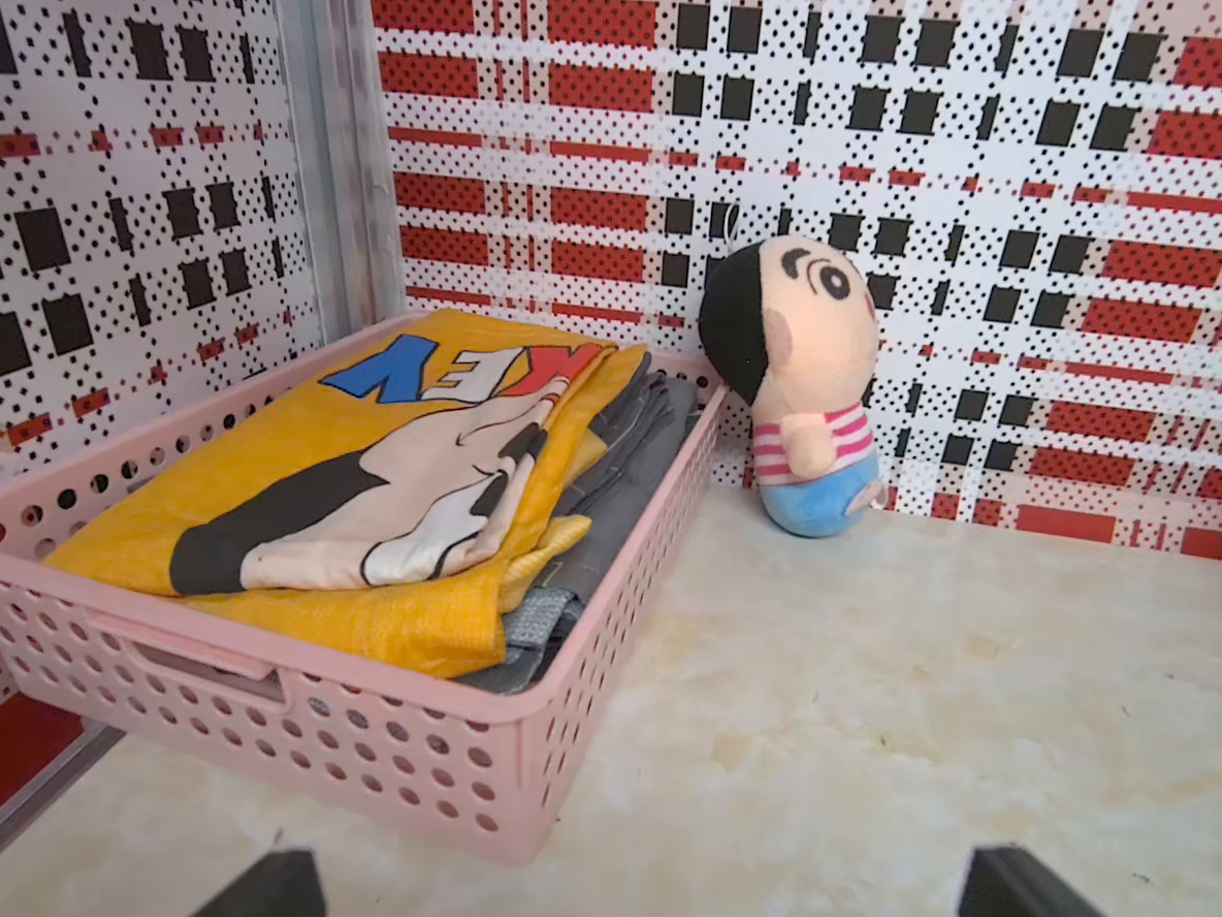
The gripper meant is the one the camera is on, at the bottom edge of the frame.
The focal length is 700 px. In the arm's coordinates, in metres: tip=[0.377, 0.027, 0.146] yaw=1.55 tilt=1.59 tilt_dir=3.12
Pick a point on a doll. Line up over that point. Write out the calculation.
Doll: pixel (790, 311)
Where the gripper would land: below the image
Offset right in the image ≈ 0.084 m
Offset up in the image ≈ 0.315 m
Image right, in the arm's axes = (cos(yaw), sin(yaw)) = (cos(1.55), sin(1.55)) = (0.021, 1.000)
Image up, in the arm's axes = (-sin(yaw), cos(yaw)) = (-1.000, 0.021)
Move = offset right · image right + offset up · image up = 0.084 · (0.021, 1.000) + 0.315 · (-1.000, 0.021) = (-0.313, 0.091) m
Target = tip + move = (0.377, 0.027) + (-0.313, 0.091) = (0.064, 0.118) m
Distance to move = √((-0.313)² + 0.091²) = 0.326 m
Lined up before moving (within 0.02 m)? 0.326 ≥ 0.02, so no
